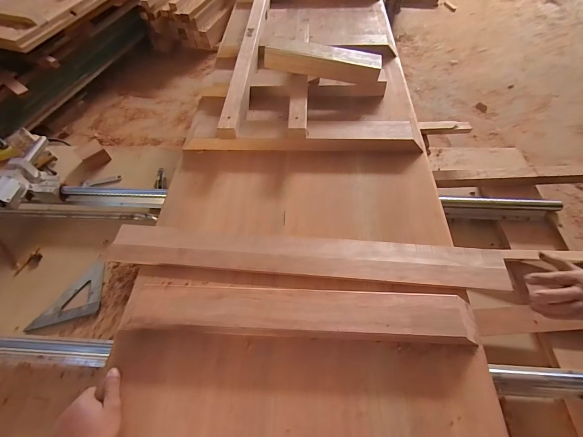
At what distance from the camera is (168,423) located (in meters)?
0.472

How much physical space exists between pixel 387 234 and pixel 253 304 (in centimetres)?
31.6

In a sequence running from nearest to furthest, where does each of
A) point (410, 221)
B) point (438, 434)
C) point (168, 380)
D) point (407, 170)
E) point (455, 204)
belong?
point (438, 434)
point (168, 380)
point (410, 221)
point (407, 170)
point (455, 204)

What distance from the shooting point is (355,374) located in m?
0.500

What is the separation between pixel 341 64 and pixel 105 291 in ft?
2.874

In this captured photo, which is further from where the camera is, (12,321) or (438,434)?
(12,321)

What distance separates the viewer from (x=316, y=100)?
915 millimetres

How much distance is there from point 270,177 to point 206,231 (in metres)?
0.211

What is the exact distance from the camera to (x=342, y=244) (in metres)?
0.621

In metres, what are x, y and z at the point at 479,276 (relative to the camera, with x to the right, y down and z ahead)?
(0.362, 0.112, 0.593)

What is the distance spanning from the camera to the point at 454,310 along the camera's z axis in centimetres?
51.7

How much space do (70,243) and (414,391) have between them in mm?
961

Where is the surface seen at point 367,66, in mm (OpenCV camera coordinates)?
(203, -408, 829)

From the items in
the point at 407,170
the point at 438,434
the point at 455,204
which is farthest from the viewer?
the point at 455,204

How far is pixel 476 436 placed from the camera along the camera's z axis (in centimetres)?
45.2

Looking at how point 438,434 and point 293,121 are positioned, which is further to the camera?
point 293,121

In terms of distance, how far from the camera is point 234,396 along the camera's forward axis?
49.3 centimetres

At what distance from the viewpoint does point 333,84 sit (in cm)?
91.5

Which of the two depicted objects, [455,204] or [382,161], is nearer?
[382,161]

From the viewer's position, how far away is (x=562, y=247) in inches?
32.07

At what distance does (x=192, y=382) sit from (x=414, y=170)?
2.115 ft

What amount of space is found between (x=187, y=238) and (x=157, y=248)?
62mm

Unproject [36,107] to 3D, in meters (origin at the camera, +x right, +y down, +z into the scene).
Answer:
(-1.684, -0.734, 2.032)
